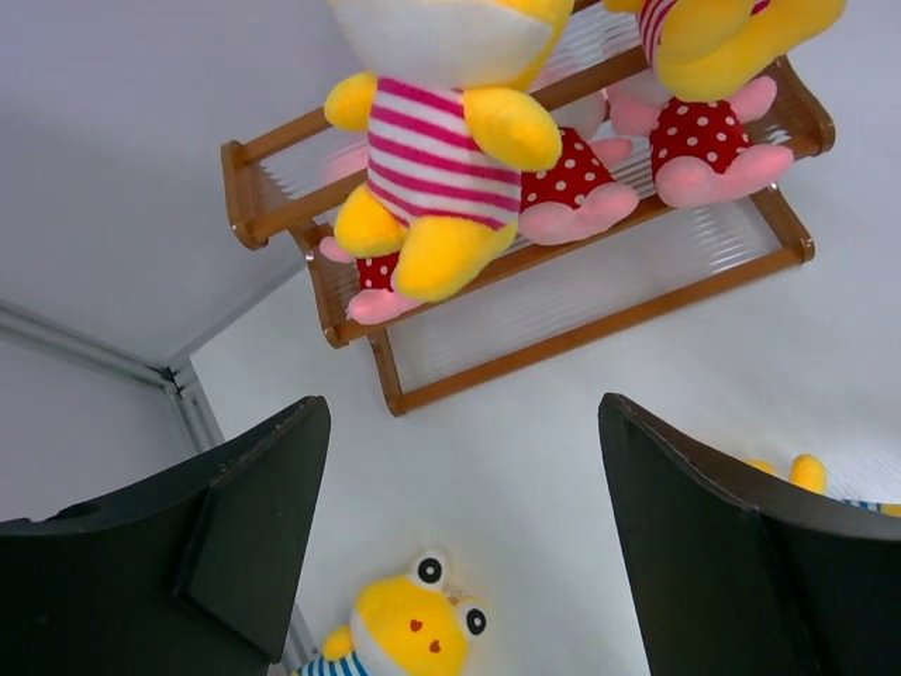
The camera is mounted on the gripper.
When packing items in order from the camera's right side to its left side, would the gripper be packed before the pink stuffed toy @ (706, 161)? No
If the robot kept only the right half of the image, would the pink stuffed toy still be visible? Yes
